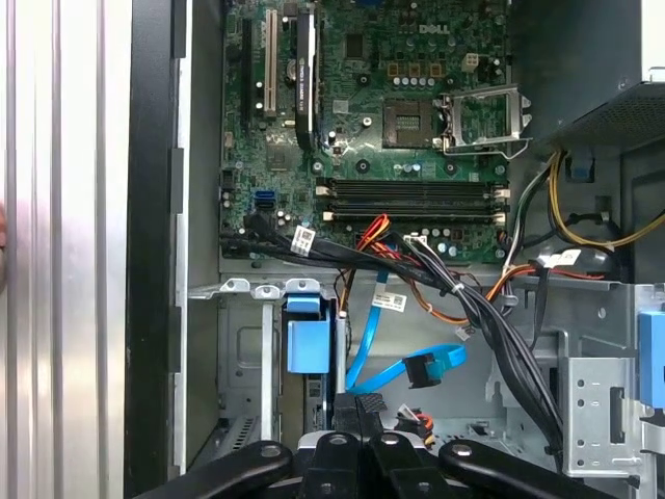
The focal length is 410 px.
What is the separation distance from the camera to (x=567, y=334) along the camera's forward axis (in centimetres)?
26.6

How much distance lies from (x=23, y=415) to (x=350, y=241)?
33.0 cm

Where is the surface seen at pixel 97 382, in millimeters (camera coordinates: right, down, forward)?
(-209, 115, 366)

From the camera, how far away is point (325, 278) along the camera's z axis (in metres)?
0.360

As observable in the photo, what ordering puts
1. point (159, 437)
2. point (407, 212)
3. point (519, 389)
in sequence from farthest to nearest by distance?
1. point (407, 212)
2. point (519, 389)
3. point (159, 437)

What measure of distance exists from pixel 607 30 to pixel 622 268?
197mm

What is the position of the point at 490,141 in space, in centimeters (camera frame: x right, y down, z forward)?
(13.2, -9.2, 33.7)

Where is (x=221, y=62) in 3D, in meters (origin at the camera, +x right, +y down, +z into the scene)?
(-0.093, -0.164, 0.352)

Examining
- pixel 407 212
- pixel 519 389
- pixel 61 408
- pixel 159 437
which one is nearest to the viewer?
pixel 159 437

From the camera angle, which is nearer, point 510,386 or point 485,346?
point 510,386

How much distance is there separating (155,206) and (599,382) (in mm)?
236

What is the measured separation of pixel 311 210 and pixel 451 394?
20.6cm

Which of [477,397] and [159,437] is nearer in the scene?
[159,437]

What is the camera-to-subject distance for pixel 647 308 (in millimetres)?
209

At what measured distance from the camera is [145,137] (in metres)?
0.193

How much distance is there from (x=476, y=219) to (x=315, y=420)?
0.220 metres

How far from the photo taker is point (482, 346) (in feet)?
1.209

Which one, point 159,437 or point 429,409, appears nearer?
point 159,437

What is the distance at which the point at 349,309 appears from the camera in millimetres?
362

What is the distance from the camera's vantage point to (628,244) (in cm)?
34.7

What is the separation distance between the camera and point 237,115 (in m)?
0.353

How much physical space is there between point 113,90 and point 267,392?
316mm

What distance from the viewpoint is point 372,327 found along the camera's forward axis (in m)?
0.312
